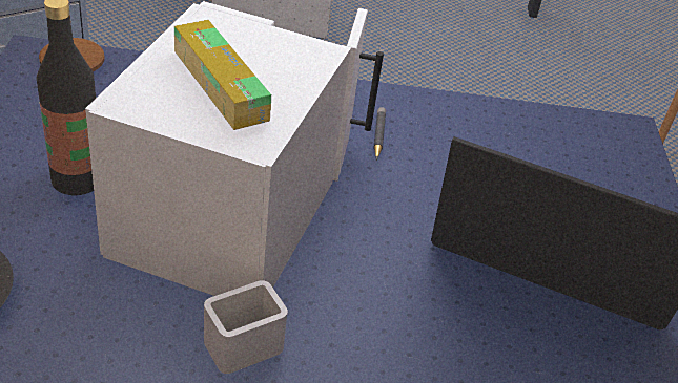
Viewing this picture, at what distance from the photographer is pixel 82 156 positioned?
1.252m

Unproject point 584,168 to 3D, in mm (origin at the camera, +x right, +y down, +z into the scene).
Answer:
(418, -39, 1478)

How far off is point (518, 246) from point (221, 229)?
0.419m

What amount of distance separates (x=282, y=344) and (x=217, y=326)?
0.332 ft

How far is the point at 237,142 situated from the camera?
103.0cm

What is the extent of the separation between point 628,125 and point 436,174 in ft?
1.364

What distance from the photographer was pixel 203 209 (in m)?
1.080

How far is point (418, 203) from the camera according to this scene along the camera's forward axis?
4.477ft

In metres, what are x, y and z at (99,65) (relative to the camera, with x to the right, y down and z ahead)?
(-0.422, -0.222, 1.537)

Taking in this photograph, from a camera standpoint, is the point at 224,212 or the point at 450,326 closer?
the point at 224,212

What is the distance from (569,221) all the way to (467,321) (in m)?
0.194

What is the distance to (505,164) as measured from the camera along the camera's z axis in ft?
3.669

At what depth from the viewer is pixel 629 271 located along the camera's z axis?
115.9 cm

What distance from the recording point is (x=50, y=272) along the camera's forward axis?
3.859ft

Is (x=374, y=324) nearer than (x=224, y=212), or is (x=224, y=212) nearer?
(x=224, y=212)

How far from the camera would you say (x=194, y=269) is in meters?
1.156

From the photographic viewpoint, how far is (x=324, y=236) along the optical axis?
1.285 meters

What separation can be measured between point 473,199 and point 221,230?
0.347m

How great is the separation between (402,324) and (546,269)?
22.5 cm

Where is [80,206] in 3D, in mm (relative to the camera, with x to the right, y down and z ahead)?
(-379, 22, 1278)
